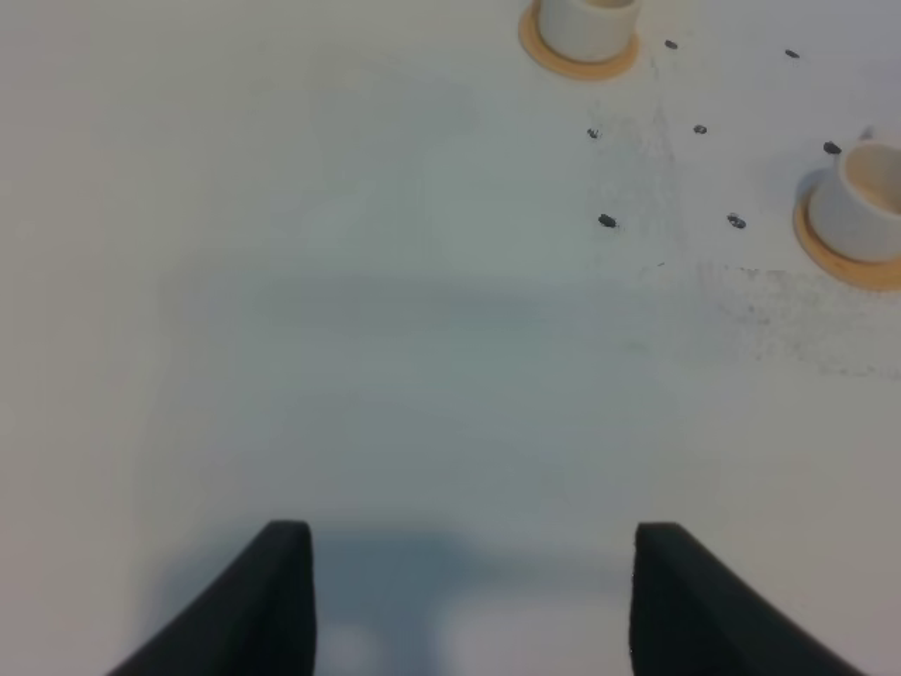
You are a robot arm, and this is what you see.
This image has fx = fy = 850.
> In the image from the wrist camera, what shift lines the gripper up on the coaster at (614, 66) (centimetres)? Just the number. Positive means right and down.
[8.7, -2.9]
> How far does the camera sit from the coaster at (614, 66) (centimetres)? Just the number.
48.3
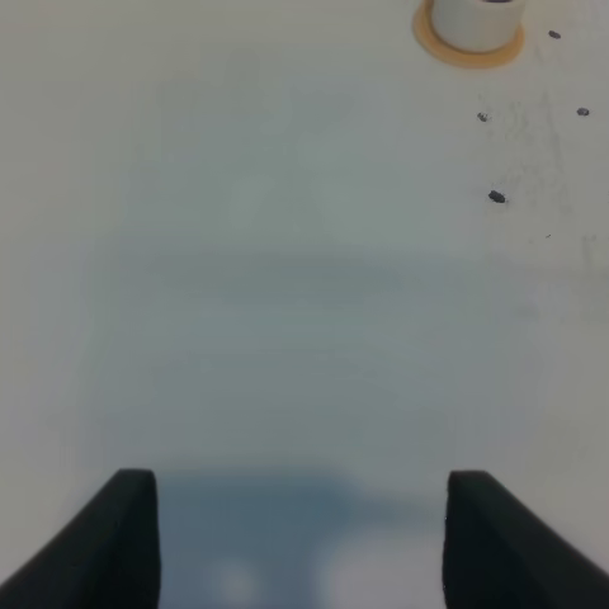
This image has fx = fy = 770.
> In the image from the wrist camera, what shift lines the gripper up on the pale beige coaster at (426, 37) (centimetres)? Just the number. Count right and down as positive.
[8.5, -4.2]
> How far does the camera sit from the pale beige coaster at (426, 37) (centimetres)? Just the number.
48.0
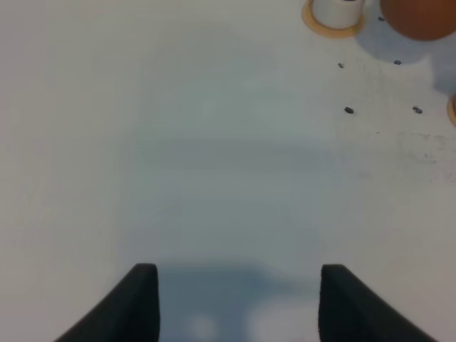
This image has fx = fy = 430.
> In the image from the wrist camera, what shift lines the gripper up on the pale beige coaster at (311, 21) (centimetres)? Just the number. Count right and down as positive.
[8.6, -4.2]
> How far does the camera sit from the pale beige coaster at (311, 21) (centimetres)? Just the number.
48.0
